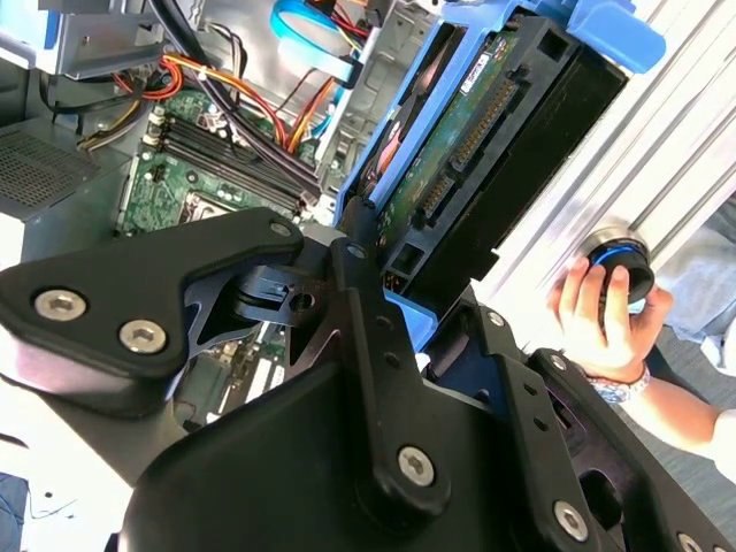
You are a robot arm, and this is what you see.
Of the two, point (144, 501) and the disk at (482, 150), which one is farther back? Farther: the disk at (482, 150)
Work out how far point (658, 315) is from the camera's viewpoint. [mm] 449 mm or so.
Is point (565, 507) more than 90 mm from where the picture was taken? No.
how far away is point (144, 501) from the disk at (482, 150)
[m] Close to 0.099 m.
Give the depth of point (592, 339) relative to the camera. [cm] 44.6 cm.
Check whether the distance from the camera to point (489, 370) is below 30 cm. Yes.
